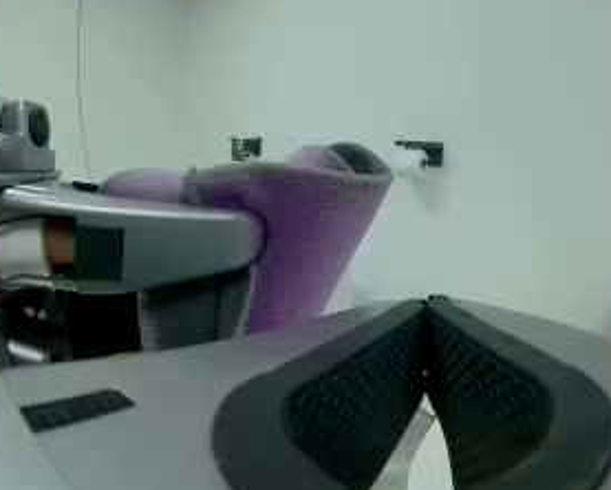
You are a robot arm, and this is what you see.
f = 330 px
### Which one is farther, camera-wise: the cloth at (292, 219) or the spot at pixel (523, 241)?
The spot at pixel (523, 241).

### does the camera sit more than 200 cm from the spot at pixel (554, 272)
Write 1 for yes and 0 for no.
0

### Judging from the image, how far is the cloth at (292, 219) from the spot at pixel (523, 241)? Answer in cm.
112.0 cm.

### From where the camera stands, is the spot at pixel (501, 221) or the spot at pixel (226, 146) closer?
The spot at pixel (501, 221).

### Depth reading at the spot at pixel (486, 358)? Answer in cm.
8.0 cm.

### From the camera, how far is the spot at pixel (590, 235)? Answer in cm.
83.4 cm.

